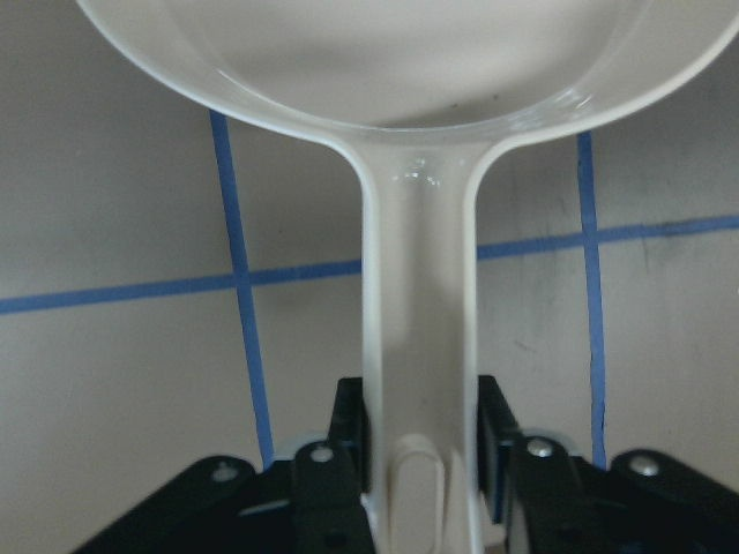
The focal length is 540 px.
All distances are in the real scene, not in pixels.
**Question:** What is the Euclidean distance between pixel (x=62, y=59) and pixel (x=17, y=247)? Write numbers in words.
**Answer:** twelve centimetres

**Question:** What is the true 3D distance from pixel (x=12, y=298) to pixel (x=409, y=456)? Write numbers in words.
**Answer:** thirty-three centimetres

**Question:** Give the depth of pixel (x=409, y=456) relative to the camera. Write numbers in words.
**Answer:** thirteen centimetres

